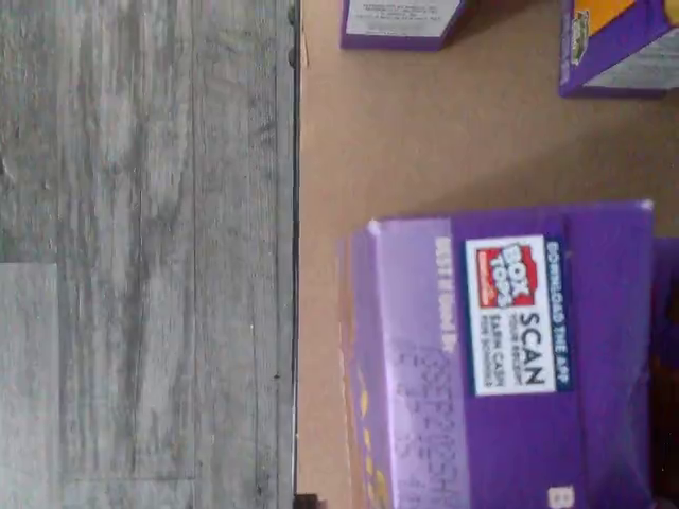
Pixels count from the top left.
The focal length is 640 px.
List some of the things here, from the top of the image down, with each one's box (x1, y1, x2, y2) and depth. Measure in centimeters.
1. purple cardboard box: [559, 0, 679, 96]; 25.0 cm
2. purple cardboard box: [341, 0, 466, 51]; 26.6 cm
3. purple cardboard box: [342, 201, 654, 509]; 10.1 cm

